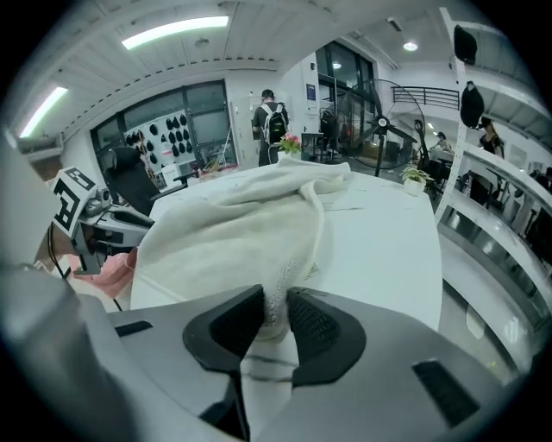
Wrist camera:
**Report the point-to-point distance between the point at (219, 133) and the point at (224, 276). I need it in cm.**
Looks like 350.0 cm.

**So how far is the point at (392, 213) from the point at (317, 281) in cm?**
approx 21.9 cm

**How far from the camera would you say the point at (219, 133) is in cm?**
The depth is 254.4 cm.

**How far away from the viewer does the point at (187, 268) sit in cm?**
I'd estimate 13.1 cm.

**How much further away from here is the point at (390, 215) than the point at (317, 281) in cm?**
The gap is 8.6 cm.

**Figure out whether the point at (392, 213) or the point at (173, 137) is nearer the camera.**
The point at (392, 213) is closer.

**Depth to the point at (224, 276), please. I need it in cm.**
About 12.4 cm.

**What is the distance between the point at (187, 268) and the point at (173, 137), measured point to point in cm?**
Roughly 362.9 cm in a straight line.

